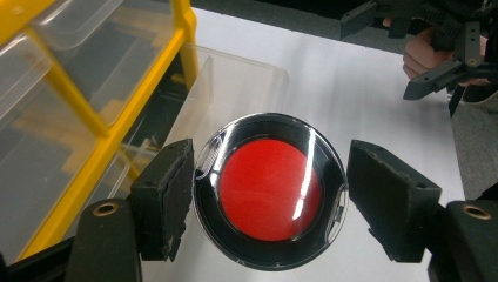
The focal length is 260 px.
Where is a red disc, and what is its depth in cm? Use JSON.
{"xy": [270, 190], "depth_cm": 8.4}
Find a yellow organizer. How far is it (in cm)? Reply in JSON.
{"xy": [65, 34], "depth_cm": 12.2}
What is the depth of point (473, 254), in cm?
4.9
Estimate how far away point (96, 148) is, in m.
0.166
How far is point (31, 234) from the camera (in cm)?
13.3
